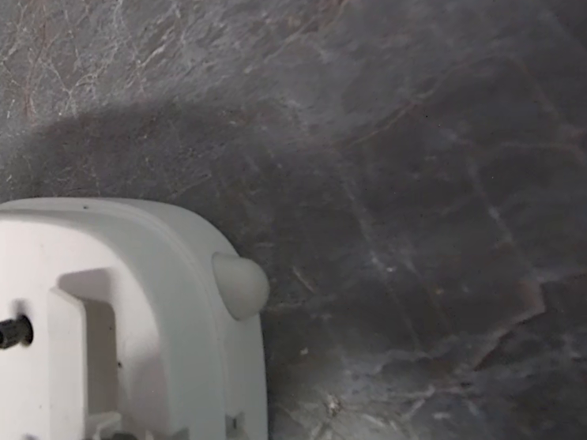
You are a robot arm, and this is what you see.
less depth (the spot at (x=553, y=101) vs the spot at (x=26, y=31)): the spot at (x=553, y=101)
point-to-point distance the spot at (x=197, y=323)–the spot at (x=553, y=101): 7.2 centimeters
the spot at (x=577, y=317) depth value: 11.2 centimeters
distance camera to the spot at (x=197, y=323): 11.1 centimeters
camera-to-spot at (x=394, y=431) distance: 12.4 centimeters
